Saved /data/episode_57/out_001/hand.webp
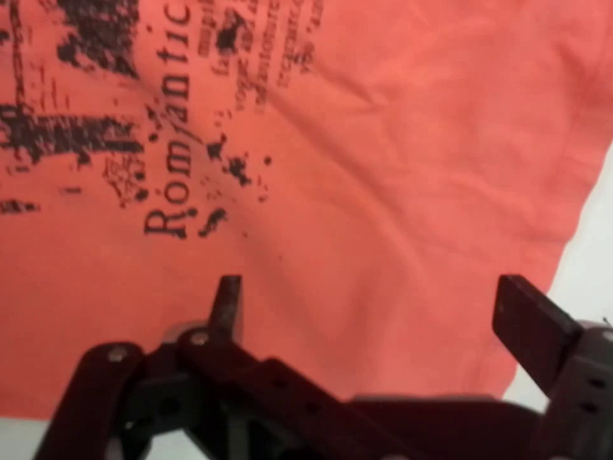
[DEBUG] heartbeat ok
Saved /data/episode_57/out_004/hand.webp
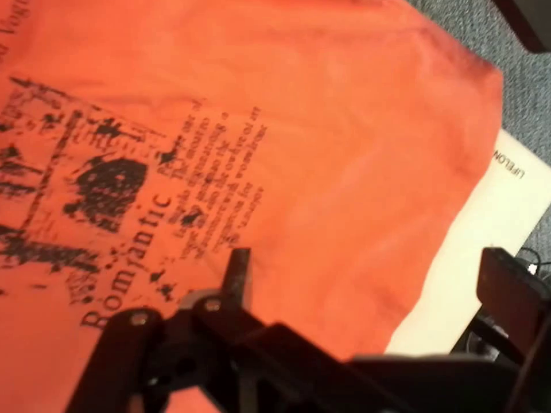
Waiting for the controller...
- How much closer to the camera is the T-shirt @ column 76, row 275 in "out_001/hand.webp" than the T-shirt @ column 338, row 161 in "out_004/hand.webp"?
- 78 mm.
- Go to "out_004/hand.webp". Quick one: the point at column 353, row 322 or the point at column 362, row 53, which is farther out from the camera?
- The point at column 353, row 322.
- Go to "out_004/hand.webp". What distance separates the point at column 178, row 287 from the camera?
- 285 mm.
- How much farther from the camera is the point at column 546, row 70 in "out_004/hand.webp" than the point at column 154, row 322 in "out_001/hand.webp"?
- 854 mm.
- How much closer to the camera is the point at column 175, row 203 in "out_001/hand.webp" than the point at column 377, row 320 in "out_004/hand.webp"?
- 115 mm.
